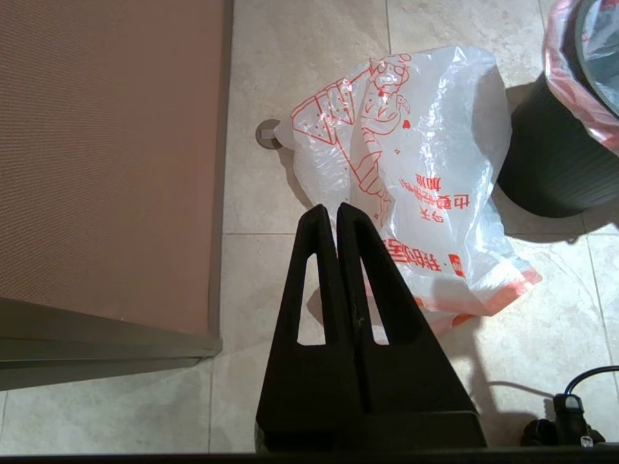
farther from camera: the spot at (500, 418) than the spot at (576, 434)? Answer yes or no. Yes.
How far is the spot at (315, 32) from where the picture was taken? Round it. 33 inches.
Which of the spot at (245, 69) or the spot at (485, 165) is the shorter distance from the camera? The spot at (485, 165).
So how far away from us is the spot at (504, 442) in this picture? Round it. 25 inches.
How far away from the viewer does the spot at (532, 335) sit? Round it. 26 inches.
how far is the spot at (500, 418) from the spot at (576, 434) in real life
Round it. 9 inches.
